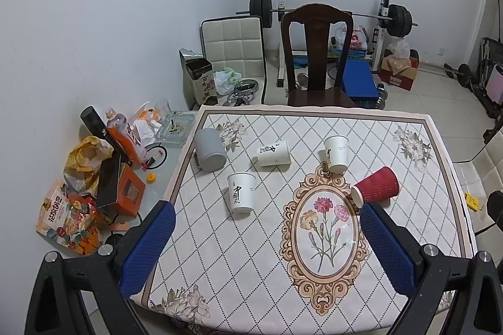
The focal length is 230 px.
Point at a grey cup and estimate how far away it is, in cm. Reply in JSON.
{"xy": [210, 149], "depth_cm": 59.9}
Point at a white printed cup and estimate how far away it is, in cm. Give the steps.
Position in the image: (273, 152)
Edge pixels: (256, 155), (289, 152)
Span in pixels = √((289 − 256)² + (155 − 152)²) = 33 px
Real span ≈ 8.8 cm
Depth = focal length × real span / span in pixels = 230 × 8.8 / 33 = 61.3 cm
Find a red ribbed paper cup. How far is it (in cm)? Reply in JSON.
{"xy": [376, 185], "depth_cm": 49.2}
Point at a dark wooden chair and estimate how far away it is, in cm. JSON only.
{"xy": [316, 52], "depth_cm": 122.2}
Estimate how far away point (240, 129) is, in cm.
74.3
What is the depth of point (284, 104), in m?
1.891
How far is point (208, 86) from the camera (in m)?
1.209
